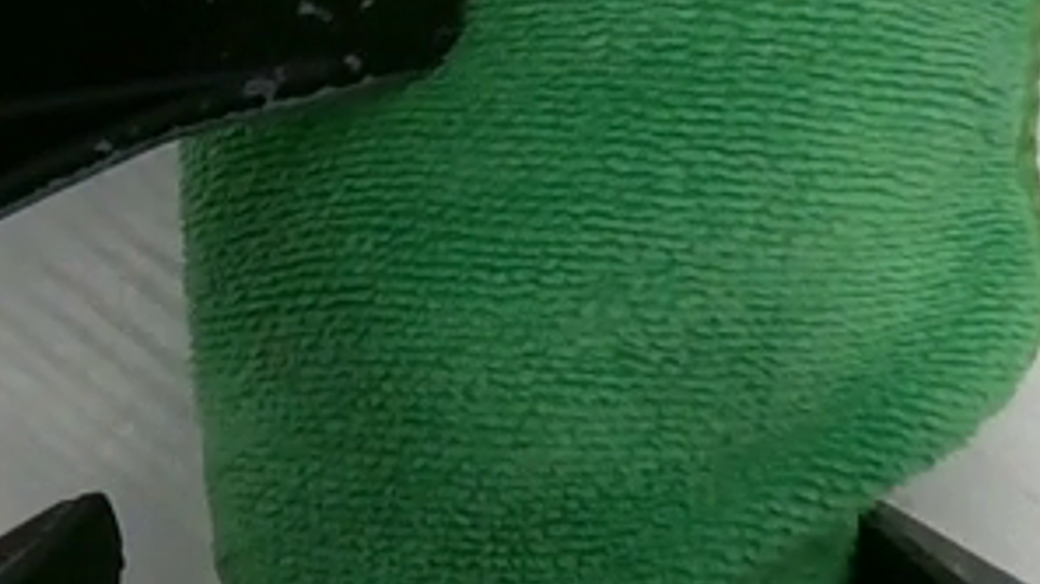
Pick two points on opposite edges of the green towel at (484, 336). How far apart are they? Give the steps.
Actual span ≈ 7.5 cm
Endpoints: (196, 315), (1020, 376)
Span in pixels = sqrt((1020 - 196)^2 + (376 - 315)^2) = 826 px
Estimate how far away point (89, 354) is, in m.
0.18
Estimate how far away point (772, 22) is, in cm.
11.3
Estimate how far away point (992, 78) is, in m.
0.12
